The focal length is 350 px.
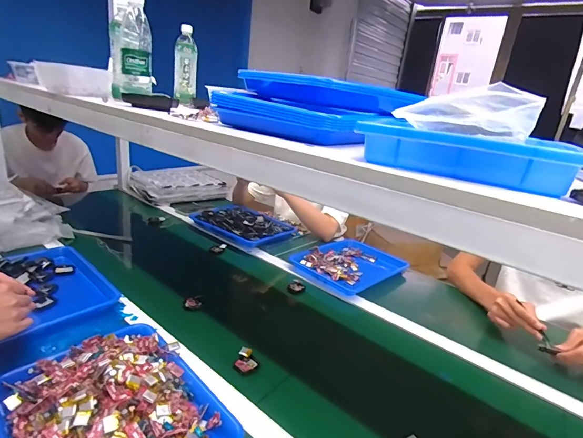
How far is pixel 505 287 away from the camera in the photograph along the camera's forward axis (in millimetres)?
999

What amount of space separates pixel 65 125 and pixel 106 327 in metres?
1.13

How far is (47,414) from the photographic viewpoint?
467 millimetres

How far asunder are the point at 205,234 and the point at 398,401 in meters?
0.84

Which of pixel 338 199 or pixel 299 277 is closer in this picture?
pixel 338 199

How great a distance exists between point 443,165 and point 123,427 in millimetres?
512

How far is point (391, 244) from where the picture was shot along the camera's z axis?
254.4 cm

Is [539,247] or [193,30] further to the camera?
[193,30]

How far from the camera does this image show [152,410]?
49.4cm

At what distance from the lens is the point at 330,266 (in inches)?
39.88

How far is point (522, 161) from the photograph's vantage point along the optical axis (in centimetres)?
32.4

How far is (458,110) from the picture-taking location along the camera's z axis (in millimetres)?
308

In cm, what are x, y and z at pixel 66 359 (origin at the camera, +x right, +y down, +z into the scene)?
(-36.4, 22.6, 56.7)

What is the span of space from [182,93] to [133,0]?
29.4 centimetres

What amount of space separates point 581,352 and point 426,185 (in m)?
0.62

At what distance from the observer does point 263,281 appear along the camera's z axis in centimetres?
124.2

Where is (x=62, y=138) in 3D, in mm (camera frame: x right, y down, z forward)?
(-1007, -353, 1543)

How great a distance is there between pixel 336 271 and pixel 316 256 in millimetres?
88

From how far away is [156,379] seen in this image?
1.740 feet

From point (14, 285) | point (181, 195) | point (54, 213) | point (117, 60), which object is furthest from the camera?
point (181, 195)

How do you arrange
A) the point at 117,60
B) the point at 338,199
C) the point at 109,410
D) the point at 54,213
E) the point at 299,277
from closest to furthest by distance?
the point at 338,199 → the point at 109,410 → the point at 117,60 → the point at 299,277 → the point at 54,213

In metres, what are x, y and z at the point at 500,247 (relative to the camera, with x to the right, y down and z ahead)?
(0.183, 0.025, 0.307)
